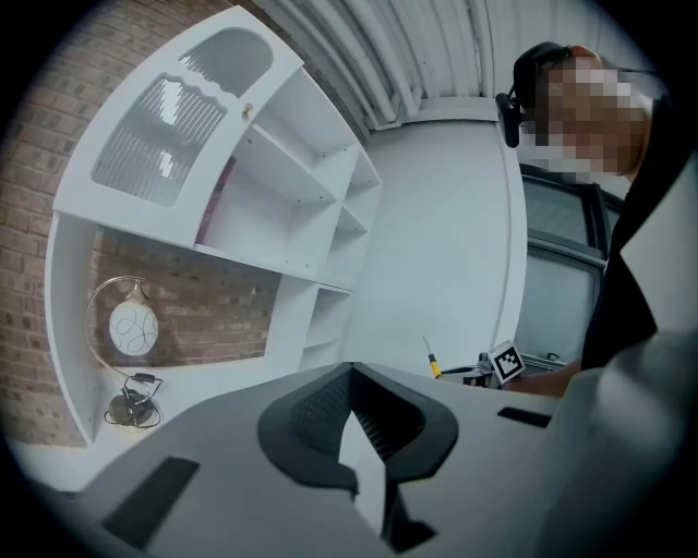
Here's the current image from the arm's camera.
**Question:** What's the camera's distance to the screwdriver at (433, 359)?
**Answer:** I'd say 34.6 cm.

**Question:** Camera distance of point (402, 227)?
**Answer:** I'd say 97.8 cm.

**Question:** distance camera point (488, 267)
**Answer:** Depth: 71.1 cm.

